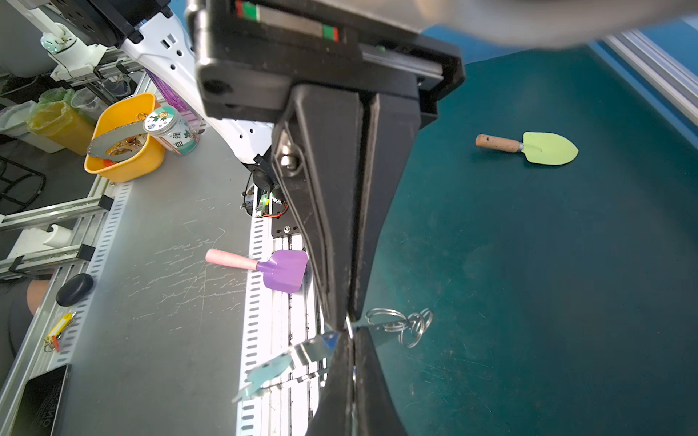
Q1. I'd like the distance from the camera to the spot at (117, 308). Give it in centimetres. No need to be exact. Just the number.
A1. 48

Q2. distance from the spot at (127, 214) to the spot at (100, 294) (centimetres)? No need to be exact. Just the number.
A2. 17

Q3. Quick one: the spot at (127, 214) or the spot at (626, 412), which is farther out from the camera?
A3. spot at (127, 214)

